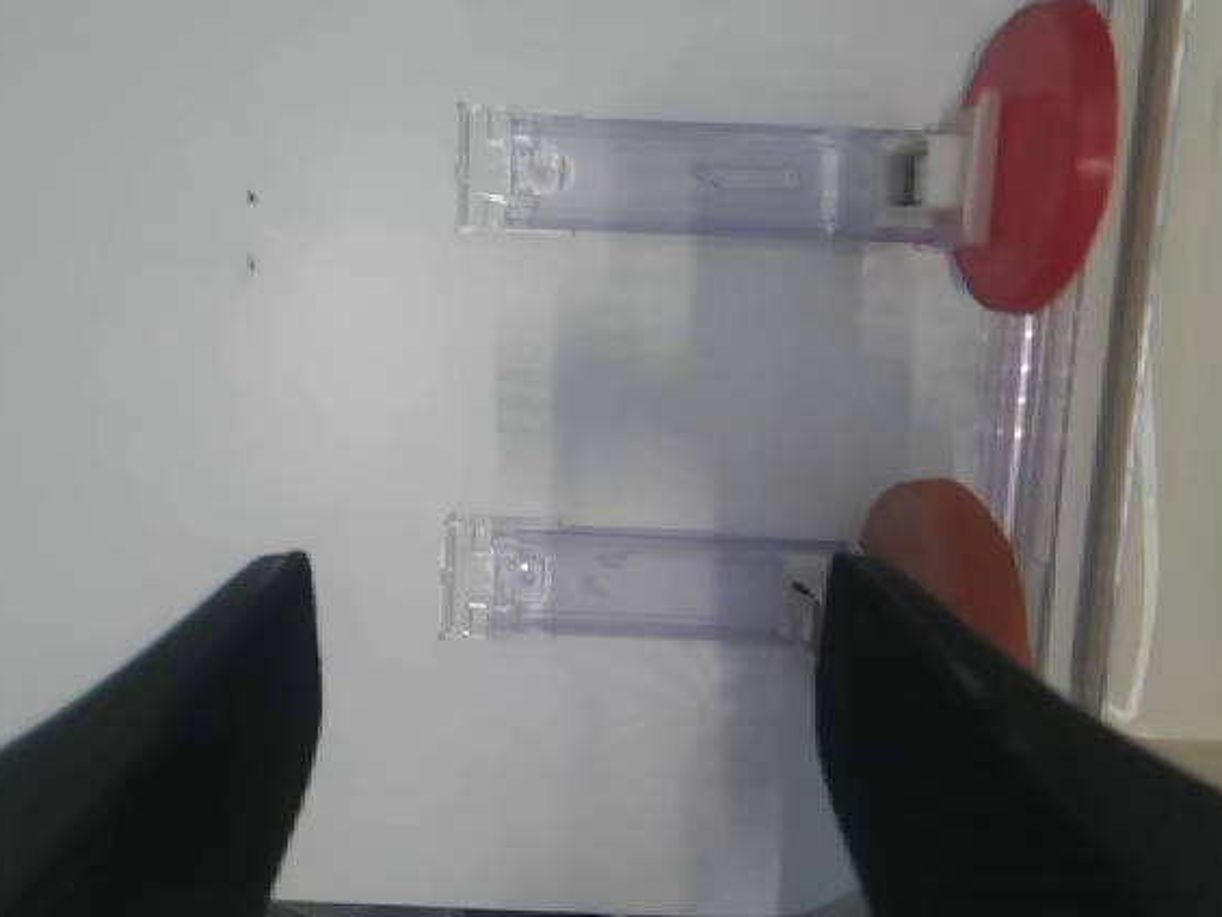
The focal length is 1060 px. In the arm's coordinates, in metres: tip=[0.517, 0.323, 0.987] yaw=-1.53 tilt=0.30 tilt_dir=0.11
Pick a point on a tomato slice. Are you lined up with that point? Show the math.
Tomato slice: pixel (1034, 152)
Spot straight below the gripper: (573, 392)
Gap right in the picture ≈ 0.113 m
Gap up in the picture ≈ 0.065 m
Picture right, in the arm's axes = (cos(yaw), sin(yaw)) = (cos(-1.53), sin(-1.53)) = (0.041, -0.999)
Picture up, in the arm's axes = (-sin(yaw), cos(yaw)) = (0.999, 0.041)
Move = gap right × picture right + gap up × picture up = 0.113 × (0.041, -0.999) + 0.065 × (0.999, 0.041) = (0.070, -0.110) m
Target = tip + move = (0.517, 0.323) + (0.070, -0.110) = (0.587, 0.213) m
Length of the move = √(0.070² + (-0.110)²) = 0.130 m
Lined up (within 0.02 m)? 0.130 ≥ 0.02, so no
